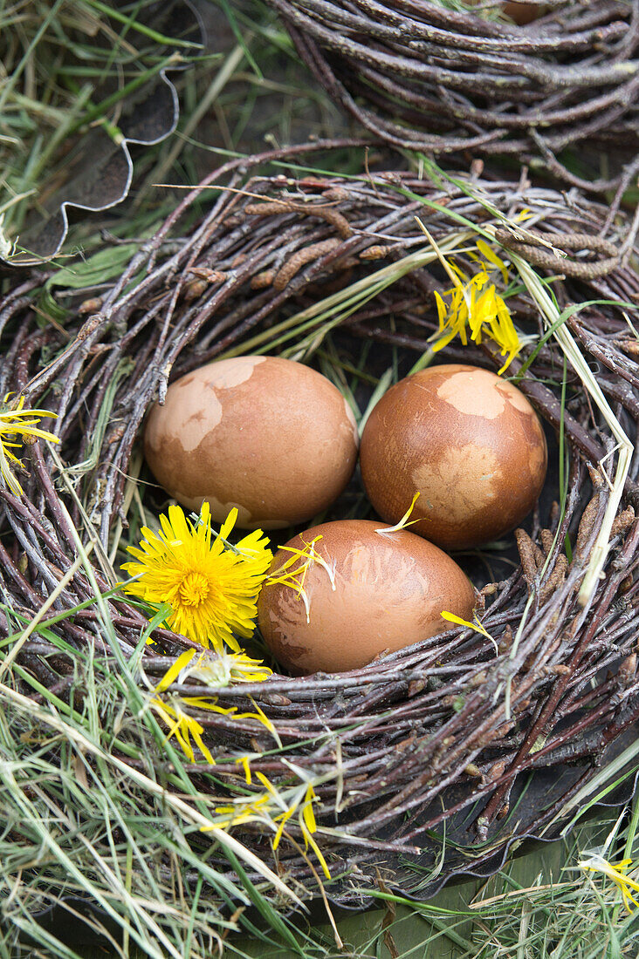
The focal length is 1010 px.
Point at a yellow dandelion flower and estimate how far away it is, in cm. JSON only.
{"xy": [202, 577], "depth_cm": 25.7}
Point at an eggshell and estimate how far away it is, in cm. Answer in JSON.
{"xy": [254, 440], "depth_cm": 27.2}
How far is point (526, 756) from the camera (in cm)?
24.5
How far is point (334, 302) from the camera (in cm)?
30.4
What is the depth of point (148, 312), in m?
0.287
